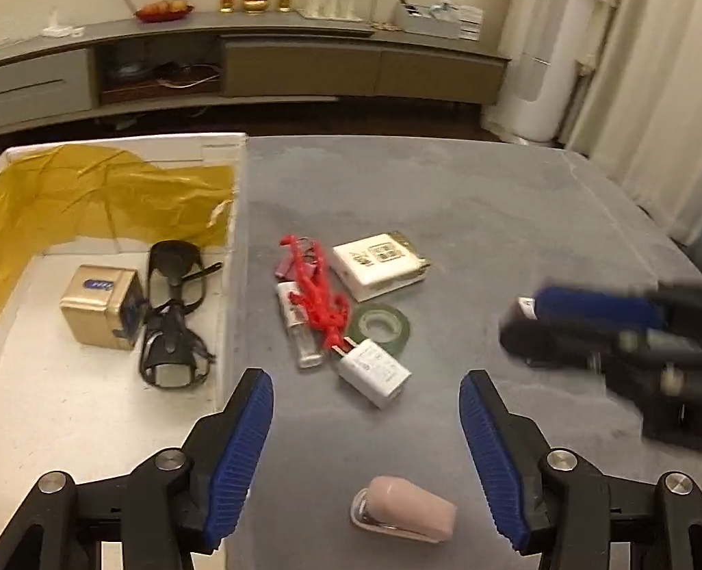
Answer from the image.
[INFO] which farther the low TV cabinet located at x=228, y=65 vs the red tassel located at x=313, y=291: the low TV cabinet
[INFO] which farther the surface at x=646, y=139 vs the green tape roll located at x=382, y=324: the surface at x=646, y=139
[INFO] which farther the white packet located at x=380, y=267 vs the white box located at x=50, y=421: the white packet
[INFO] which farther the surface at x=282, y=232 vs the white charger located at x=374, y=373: the surface at x=282, y=232
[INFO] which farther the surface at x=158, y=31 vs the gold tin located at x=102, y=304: the surface at x=158, y=31
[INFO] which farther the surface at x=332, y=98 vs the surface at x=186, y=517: the surface at x=332, y=98
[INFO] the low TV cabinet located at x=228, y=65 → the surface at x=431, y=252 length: 122 centimetres
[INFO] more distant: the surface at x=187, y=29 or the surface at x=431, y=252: the surface at x=187, y=29
